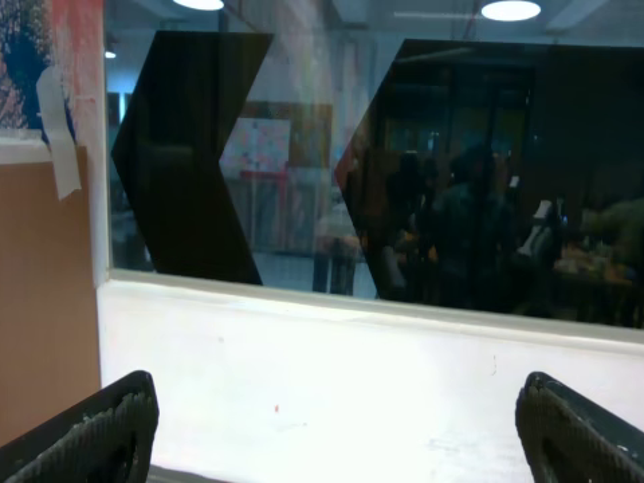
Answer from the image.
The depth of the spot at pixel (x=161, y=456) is 85.1 centimeters.
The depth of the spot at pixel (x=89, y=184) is 75.3 centimeters.
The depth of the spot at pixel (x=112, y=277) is 81.4 centimeters.
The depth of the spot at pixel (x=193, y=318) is 77.6 centimeters.
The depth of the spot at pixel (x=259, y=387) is 77.6 centimeters.
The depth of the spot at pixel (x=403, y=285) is 71.3 centimeters.
